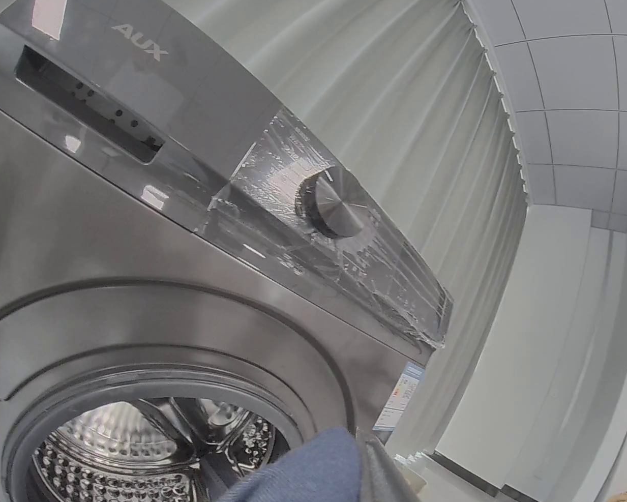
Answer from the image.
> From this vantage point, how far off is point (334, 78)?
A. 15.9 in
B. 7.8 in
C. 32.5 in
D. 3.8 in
C
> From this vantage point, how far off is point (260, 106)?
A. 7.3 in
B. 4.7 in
A
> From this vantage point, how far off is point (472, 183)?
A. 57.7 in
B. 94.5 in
A
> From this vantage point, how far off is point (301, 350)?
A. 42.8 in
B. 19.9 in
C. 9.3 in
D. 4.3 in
C
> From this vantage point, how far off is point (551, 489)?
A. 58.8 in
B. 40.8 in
B
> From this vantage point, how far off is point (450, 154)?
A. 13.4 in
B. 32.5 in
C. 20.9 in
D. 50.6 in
D
